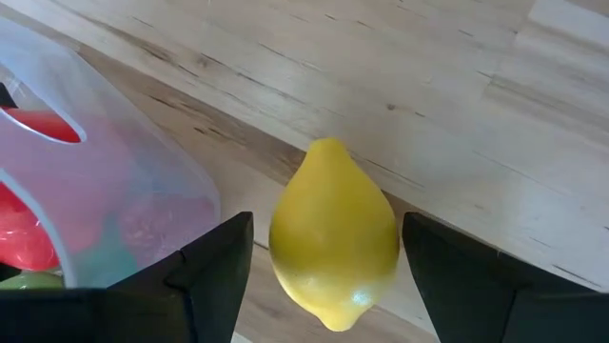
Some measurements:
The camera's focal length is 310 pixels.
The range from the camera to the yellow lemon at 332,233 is 9.1 cm.
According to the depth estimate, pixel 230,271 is 8.1 cm from the camera.
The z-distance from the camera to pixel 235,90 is 13.2 cm.
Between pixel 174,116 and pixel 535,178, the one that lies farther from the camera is pixel 174,116.
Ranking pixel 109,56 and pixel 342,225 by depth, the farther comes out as pixel 109,56.
